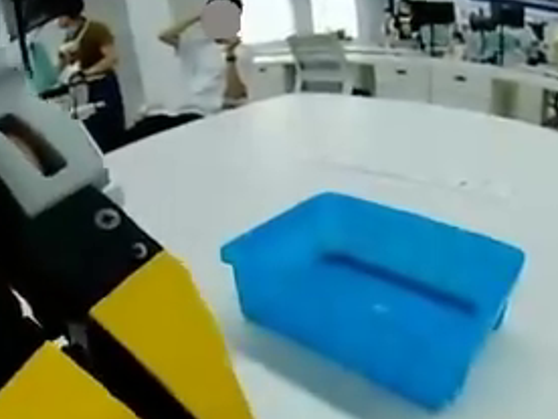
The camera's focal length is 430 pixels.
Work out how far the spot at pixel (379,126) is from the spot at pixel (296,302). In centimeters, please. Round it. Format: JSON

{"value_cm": 62}

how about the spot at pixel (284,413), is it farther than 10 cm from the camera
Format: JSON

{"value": true}

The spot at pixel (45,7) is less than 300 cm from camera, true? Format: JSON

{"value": true}

